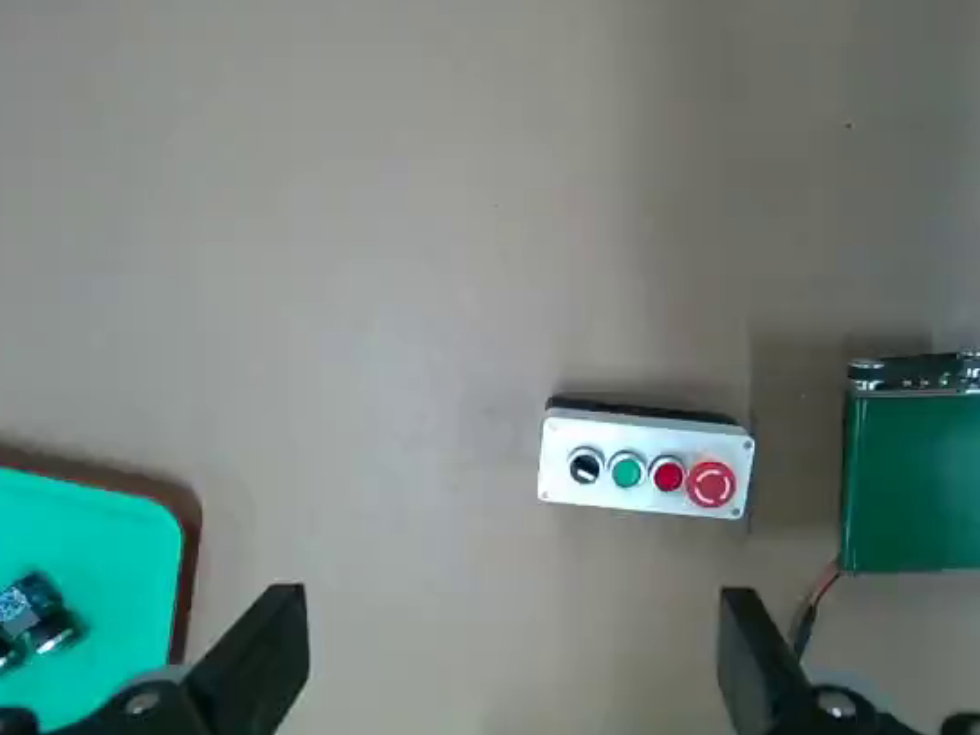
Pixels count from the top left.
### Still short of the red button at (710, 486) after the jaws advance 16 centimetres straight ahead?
yep

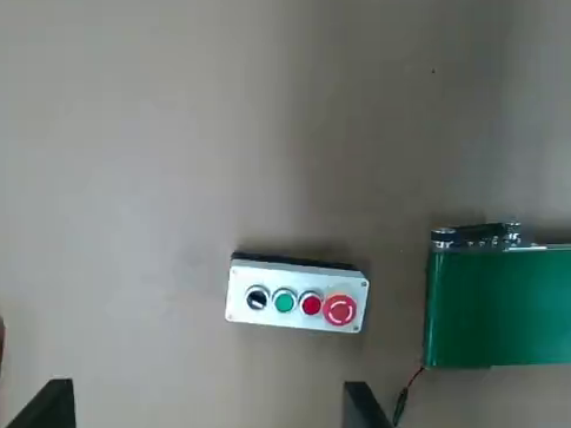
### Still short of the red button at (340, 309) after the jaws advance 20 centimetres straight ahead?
yep

